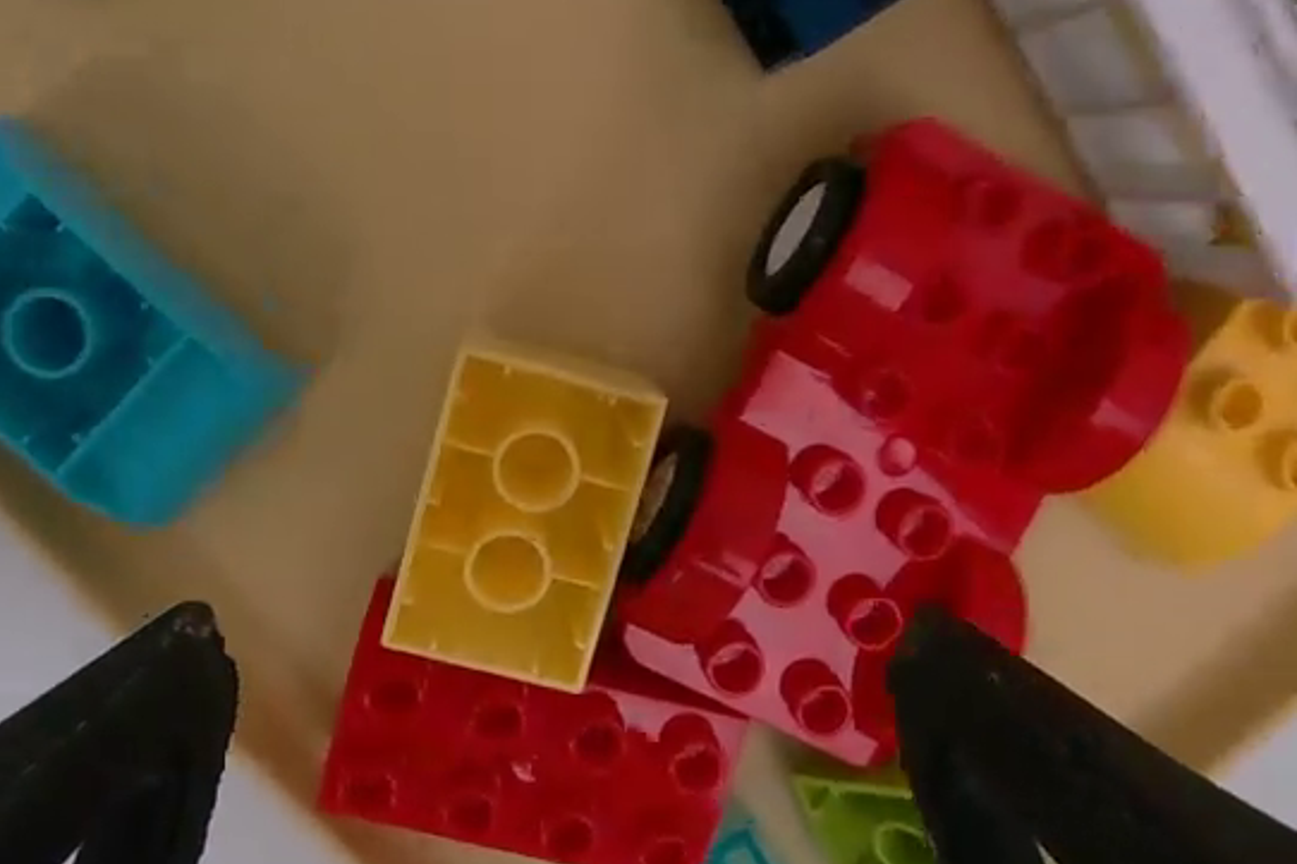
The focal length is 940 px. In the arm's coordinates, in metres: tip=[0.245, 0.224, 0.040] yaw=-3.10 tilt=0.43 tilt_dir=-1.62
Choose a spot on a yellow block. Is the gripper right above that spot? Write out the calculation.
Yellow block: at (544, 436)
Spot straight below the gripper: (543, 537)
Offset right in the image ≈ 0.000 m
Offset up in the image ≈ 0.016 m
Image right, in the arm's axes = (cos(yaw), sin(yaw)) = (cos(-3.10), sin(-3.10)) = (-0.999, -0.042)
Image up, in the arm's axes = (-sin(yaw), cos(yaw)) = (0.042, -0.999)
Move = offset right × image right + offset up × image up = 0.000 × (-0.999, -0.042) + 0.016 × (0.042, -0.999) = (0.001, -0.016) m
Goal = tip + move = (0.245, 0.224) + (0.001, -0.016) = (0.246, 0.208) m
Length of the move = √(0.001² + (-0.016)²) = 0.016 m
Lined up (within 0.02 m)? 0.016 < 0.02, so yes
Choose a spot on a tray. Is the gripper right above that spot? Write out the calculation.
Tray: at (422, 84)
Spot straight below the gripper: (543, 537)
Offset right in the image ≈ -0.020 m
Offset up in the image ≈ 0.073 m
Image right, in the arm's axes = (cos(yaw), sin(yaw)) = (cos(-3.10), sin(-3.10)) = (-0.999, -0.042)
Image up, in the arm's axes = (-sin(yaw), cos(yaw)) = (0.042, -0.999)
Move = offset right × image right + offset up × image up = -0.020 × (-0.999, -0.042) + 0.073 × (0.042, -0.999) = (0.023, -0.072) m
Goal = tip + move = (0.245, 0.224) + (0.023, -0.072) = (0.268, 0.152) m
Length of the move = √(0.023² + (-0.072)²) = 0.076 m
Lined up (within 0.02 m)? 0.076 ≥ 0.02, so no
